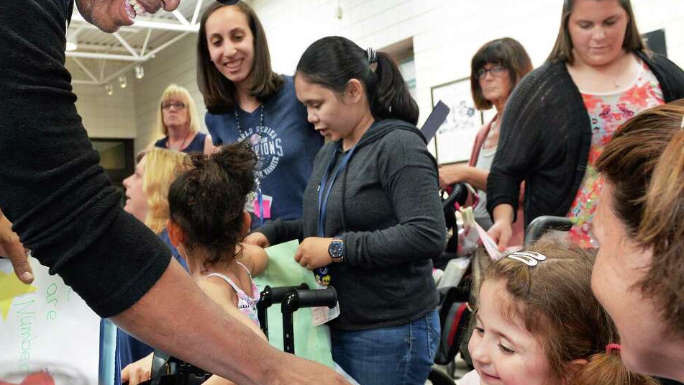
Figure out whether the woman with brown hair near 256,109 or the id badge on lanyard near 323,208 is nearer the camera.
id badge on lanyard
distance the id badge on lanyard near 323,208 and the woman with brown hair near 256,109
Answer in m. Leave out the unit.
0.64
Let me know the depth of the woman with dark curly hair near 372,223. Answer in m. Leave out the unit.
2.41
